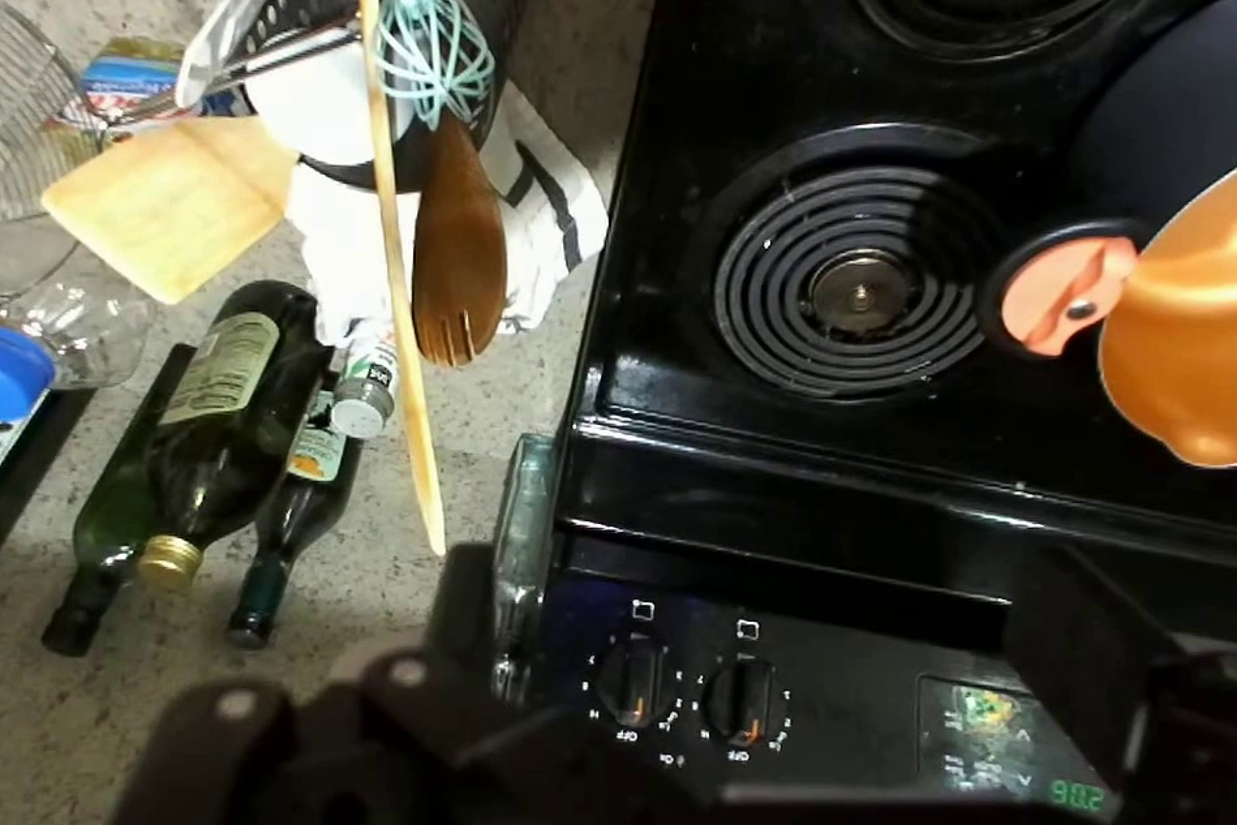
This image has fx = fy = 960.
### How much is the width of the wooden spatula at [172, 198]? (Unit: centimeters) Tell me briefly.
6.5 centimetres

